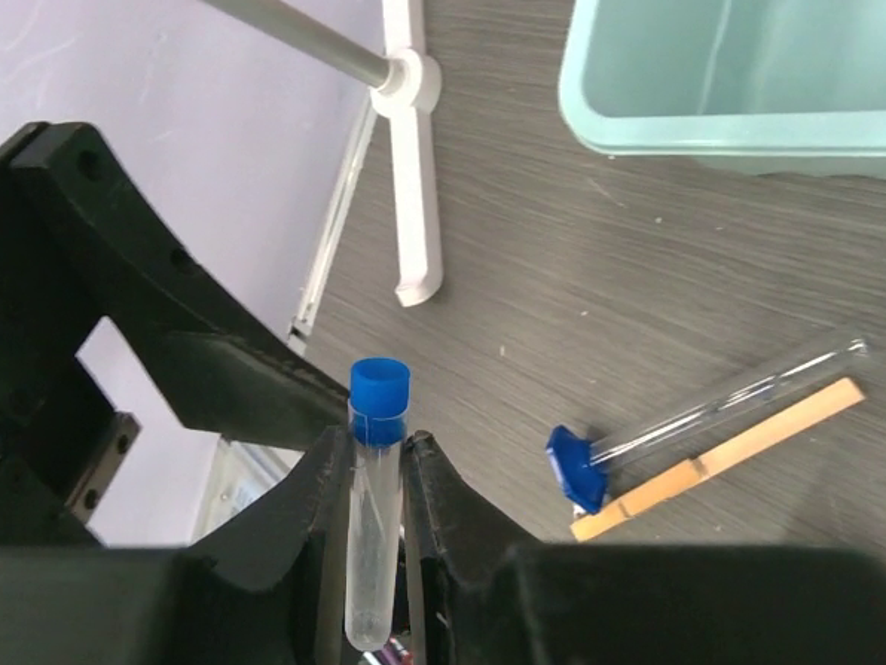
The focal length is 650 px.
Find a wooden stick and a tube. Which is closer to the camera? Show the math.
Wooden stick: pixel (839, 394), depth ~ 31.3 cm
Tube: pixel (379, 375), depth ~ 13.2 cm
Compare the depths: 13.2 < 31.3
Closer: tube
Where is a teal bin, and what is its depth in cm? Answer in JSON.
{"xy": [822, 88], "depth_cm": 32.8}
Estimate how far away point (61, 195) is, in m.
0.147
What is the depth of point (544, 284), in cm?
44.7
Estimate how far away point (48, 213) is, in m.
0.153
